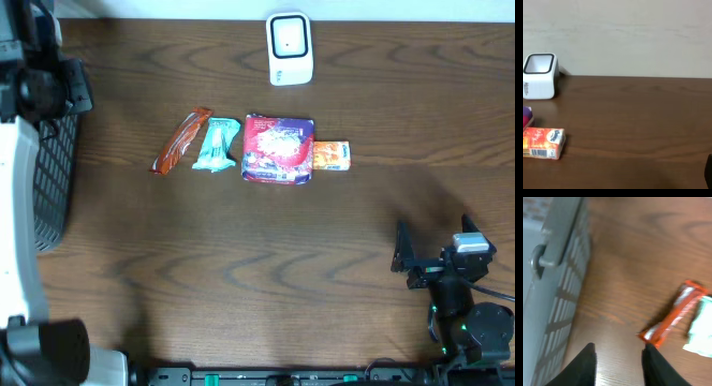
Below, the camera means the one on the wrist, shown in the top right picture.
How much reach is still needed along the approach axis to get level with the scanner at x=538, y=76 (inches)?
Answer: 14.9 inches
Left or right: where is the orange box at x=538, y=144 relative to the jaws?
Answer: Left
What lateral offset do the fingertips have to make up to be aligned with the scanner at x=538, y=76 (inches)?
Answer: Left by 6.5 inches
Tell me the along-axis distance from the gripper's tips to the orange box at x=538, y=144. Answer in inches.
Answer: 6.9 inches
